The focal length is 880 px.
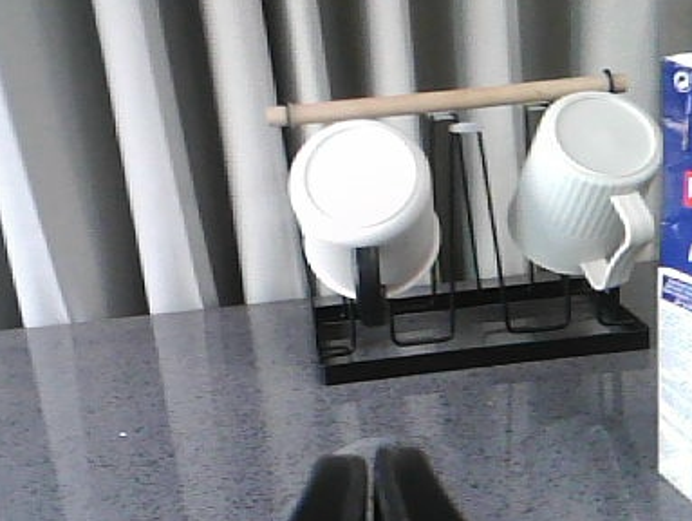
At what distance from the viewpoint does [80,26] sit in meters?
0.74

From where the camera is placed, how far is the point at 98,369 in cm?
65.7

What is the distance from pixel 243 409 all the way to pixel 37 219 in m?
0.29

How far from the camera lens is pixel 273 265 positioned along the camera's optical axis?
2.532 ft

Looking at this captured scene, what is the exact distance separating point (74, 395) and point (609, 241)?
14.55 inches

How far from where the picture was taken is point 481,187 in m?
0.72

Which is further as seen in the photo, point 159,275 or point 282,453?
point 159,275

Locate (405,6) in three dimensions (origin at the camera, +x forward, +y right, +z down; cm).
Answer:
(71.2, 4.8, -20.2)

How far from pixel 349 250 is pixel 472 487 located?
0.550 ft

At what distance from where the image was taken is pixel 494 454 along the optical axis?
46.4 centimetres

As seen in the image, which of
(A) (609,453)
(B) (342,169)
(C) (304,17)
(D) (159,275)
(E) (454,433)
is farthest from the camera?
(D) (159,275)

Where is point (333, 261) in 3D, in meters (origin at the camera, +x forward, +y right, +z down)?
(0.558, -0.008, 0.001)

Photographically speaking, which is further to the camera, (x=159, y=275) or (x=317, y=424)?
(x=159, y=275)

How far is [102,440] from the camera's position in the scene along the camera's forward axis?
53.7cm

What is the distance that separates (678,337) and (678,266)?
0.106 feet

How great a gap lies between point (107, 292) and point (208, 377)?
20.9 cm

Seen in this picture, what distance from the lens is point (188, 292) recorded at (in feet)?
2.53

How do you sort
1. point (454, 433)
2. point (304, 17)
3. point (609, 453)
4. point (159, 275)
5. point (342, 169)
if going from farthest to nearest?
point (159, 275), point (304, 17), point (342, 169), point (454, 433), point (609, 453)

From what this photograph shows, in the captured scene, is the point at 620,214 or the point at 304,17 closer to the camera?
the point at 620,214

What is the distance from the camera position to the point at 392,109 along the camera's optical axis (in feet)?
1.96

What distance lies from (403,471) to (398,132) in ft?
1.47

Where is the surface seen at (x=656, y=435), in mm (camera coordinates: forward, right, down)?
(466, 166, 93)

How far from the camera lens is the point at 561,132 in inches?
20.83
